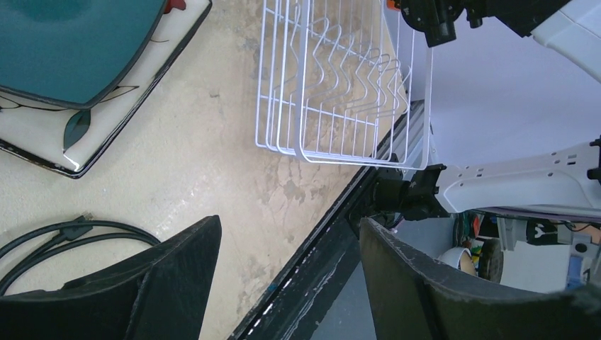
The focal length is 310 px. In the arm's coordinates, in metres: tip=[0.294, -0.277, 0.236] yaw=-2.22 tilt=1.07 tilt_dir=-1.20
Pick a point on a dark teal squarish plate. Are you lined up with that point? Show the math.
Dark teal squarish plate: at (74, 42)
Spot straight below the gripper: (141, 195)
Gap right in the image ≈ -0.066 m
Gap up in the image ≈ 0.118 m
Image right, in the arm's axes = (cos(yaw), sin(yaw)) = (cos(-2.22), sin(-2.22)) = (-0.605, -0.797)
Image up, in the arm's axes = (-sin(yaw), cos(yaw)) = (0.797, -0.605)
Move = gap right · image right + gap up · image up = -0.066 · (-0.605, -0.797) + 0.118 · (0.797, -0.605) = (0.134, -0.019) m
Goal = tip + move = (0.294, -0.277) + (0.134, -0.019) = (0.428, -0.296) m
Distance to move = √(0.134² + (-0.019)²) = 0.135 m
Lined up (within 0.02 m)? 0.135 ≥ 0.02, so no
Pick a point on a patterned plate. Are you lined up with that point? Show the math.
Patterned plate: at (59, 137)
Spot straight below the gripper: (141, 195)
Gap right in the image ≈ -0.072 m
Gap up in the image ≈ 0.048 m
Image right, in the arm's axes = (cos(yaw), sin(yaw)) = (cos(-2.22), sin(-2.22)) = (-0.605, -0.797)
Image up, in the arm's axes = (-sin(yaw), cos(yaw)) = (0.797, -0.605)
Move = gap right · image right + gap up · image up = -0.072 · (-0.605, -0.797) + 0.048 · (0.797, -0.605) = (0.082, 0.028) m
Goal = tip + move = (0.294, -0.277) + (0.082, 0.028) = (0.376, -0.249) m
Distance to move = √(0.082² + 0.028²) = 0.087 m
Lined up (within 0.02 m)? 0.087 ≥ 0.02, so no
